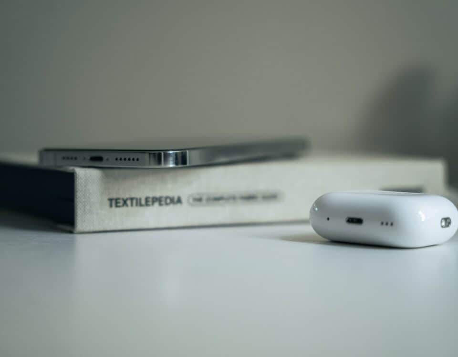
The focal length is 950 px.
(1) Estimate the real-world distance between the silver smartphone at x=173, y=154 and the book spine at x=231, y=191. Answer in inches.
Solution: 1.9 in
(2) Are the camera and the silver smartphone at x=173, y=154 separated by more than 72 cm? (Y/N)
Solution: N
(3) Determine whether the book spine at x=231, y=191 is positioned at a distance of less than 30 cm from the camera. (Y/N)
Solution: N
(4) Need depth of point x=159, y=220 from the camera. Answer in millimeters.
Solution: I'd say 460 mm.
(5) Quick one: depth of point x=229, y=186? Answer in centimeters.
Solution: Looks like 47.1 cm.
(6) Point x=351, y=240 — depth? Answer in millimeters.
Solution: It's 418 mm away.
